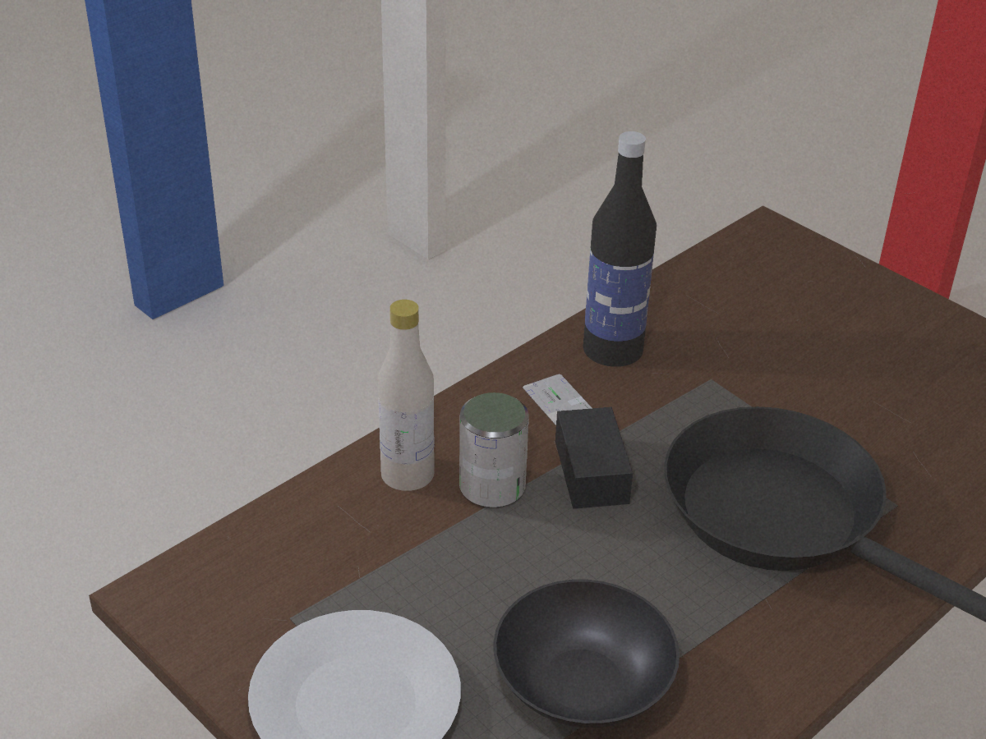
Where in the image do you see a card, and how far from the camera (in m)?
(555, 396), 1.770 m

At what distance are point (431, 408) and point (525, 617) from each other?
0.264 metres

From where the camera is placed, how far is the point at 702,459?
1674 mm

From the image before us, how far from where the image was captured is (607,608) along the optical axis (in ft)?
4.809

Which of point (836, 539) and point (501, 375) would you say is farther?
point (501, 375)

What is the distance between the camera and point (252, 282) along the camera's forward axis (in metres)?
3.037

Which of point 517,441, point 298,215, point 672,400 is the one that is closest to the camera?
point 517,441

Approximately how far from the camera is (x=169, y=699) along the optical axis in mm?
2195

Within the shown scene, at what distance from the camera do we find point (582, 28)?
13.124 ft

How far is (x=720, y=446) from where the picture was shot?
5.531 ft

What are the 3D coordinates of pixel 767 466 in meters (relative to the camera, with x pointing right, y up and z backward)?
(0.312, -0.111, -1.673)

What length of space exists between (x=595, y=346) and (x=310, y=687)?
60.2 cm

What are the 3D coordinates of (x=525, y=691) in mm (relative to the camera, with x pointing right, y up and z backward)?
(31, -307, -1397)

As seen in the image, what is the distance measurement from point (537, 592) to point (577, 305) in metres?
1.588

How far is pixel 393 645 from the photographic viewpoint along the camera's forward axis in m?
1.447

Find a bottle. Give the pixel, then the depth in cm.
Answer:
(620, 263), 172.2 cm

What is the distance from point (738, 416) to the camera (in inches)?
66.47

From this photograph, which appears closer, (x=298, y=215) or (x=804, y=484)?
(x=804, y=484)

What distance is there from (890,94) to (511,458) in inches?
98.88
